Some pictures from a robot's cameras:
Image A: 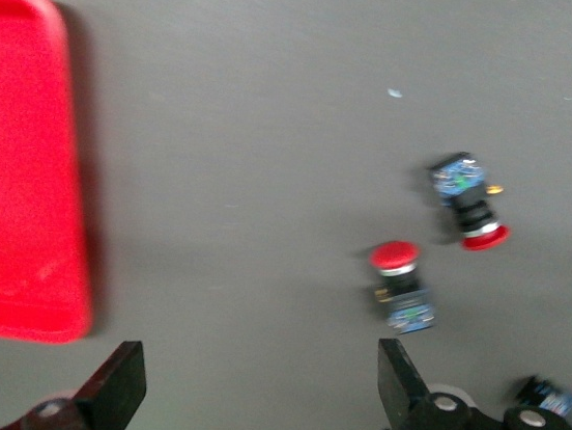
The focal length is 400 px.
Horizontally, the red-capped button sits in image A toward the right.
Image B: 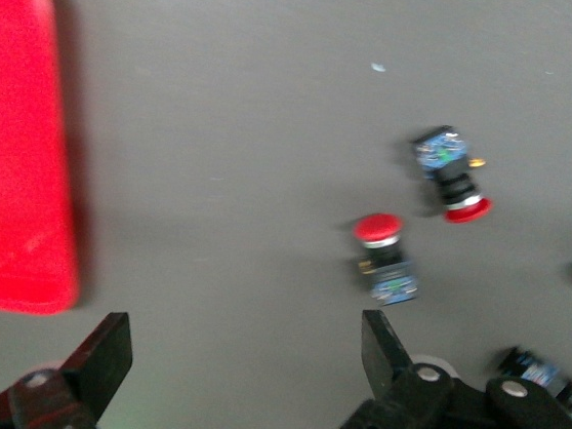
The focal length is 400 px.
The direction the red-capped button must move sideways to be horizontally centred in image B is left.
